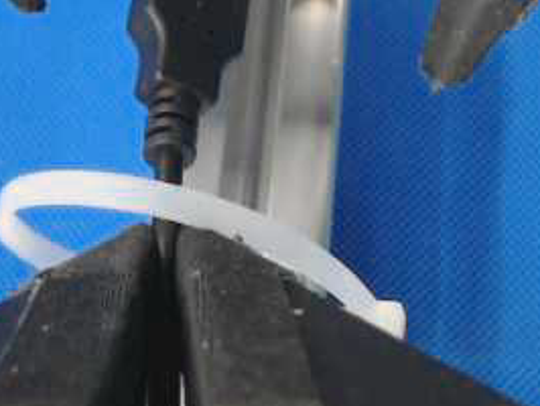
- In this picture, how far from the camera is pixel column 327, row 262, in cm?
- 18.2 centimeters or so.
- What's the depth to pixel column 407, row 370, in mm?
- Estimated at 108 millimeters.
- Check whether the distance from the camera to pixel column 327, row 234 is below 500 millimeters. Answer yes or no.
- Yes
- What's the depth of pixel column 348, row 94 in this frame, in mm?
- Close to 258 millimeters.
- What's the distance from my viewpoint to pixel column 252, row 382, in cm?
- Pixel column 252, row 382 sits about 10.2 centimeters away.
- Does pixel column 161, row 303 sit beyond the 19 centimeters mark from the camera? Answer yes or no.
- No
